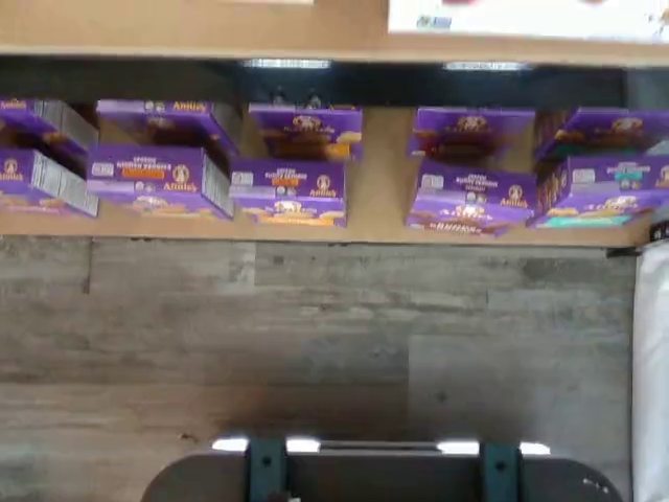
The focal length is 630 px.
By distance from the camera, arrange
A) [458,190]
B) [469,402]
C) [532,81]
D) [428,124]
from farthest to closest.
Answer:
[469,402], [428,124], [458,190], [532,81]

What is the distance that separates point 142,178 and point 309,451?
0.373 metres

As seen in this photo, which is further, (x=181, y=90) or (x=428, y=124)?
(x=428, y=124)

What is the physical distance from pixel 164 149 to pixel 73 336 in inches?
16.44

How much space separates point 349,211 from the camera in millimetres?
947

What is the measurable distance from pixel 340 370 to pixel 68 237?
48.9cm

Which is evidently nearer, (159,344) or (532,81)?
(532,81)

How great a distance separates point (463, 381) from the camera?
3.230 feet

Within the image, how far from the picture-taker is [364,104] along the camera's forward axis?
354 millimetres

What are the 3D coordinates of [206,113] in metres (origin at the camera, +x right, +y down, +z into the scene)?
(-0.165, -0.179, 0.762)

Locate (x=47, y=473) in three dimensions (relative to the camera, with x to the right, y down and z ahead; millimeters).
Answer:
(-462, 329, 991)

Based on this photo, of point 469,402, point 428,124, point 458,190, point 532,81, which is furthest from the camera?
point 469,402

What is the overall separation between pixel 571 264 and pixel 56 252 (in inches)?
32.32

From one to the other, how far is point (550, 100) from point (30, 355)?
93.4cm

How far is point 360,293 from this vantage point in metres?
1.003

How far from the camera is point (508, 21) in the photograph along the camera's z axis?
0.905 feet

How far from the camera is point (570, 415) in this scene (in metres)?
0.973

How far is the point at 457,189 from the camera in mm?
741

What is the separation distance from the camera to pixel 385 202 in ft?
3.103

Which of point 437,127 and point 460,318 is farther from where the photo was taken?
point 460,318

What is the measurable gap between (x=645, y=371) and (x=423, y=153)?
46.6 cm

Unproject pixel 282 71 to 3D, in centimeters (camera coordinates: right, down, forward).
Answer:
(-3.1, -9.7, 32.0)

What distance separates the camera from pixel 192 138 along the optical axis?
33.53 inches
